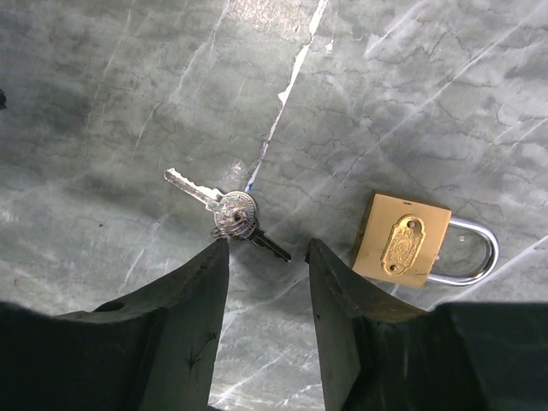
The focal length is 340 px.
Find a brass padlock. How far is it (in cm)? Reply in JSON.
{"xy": [402, 231], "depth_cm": 13.3}
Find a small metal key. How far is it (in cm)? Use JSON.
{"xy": [233, 209], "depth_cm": 15.0}
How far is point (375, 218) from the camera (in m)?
0.133
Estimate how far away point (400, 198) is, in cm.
13.3
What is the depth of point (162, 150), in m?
0.145
